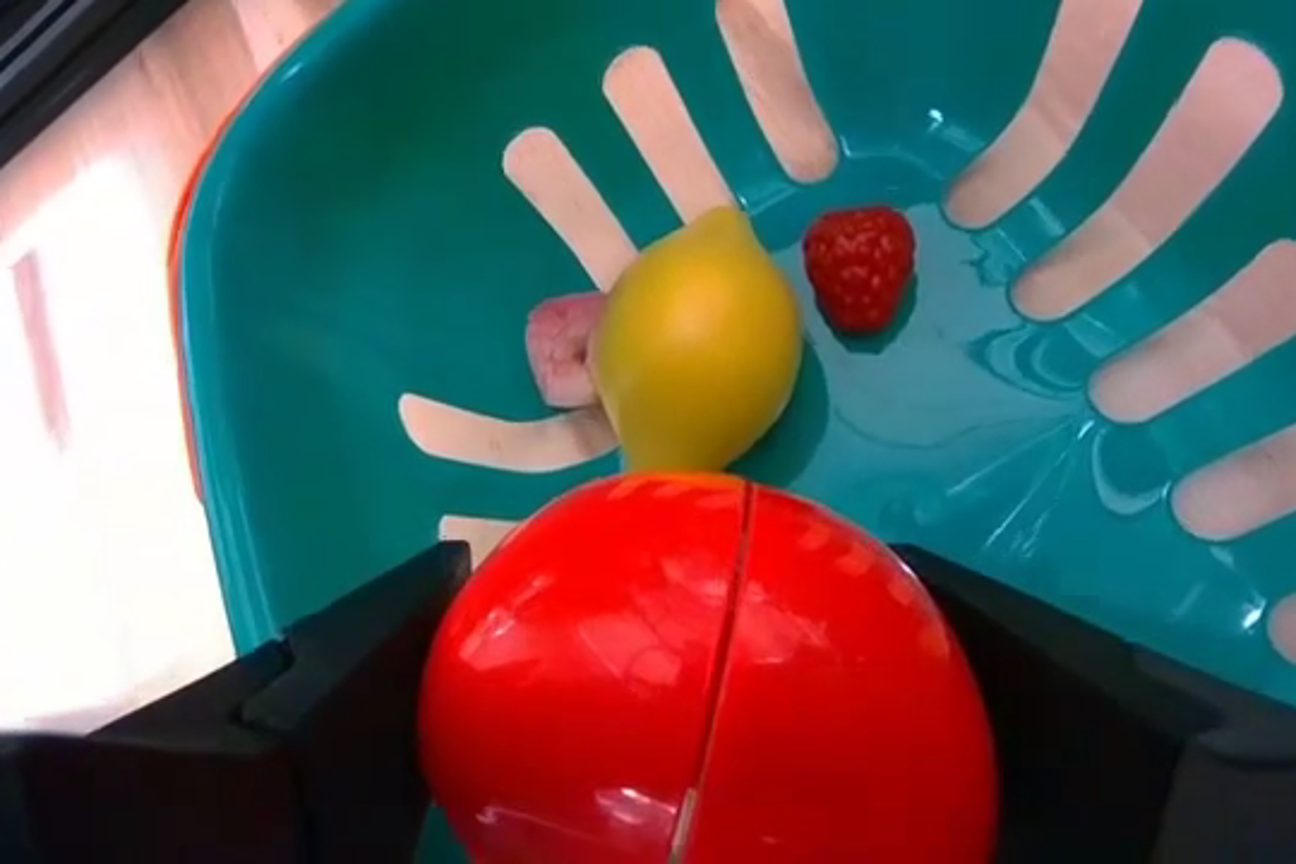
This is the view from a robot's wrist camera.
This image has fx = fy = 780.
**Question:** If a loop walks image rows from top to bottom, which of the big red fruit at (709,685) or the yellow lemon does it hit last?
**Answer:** the big red fruit

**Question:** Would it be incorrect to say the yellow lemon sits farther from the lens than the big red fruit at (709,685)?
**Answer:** no

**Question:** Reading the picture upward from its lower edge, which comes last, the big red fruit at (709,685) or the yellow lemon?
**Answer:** the yellow lemon

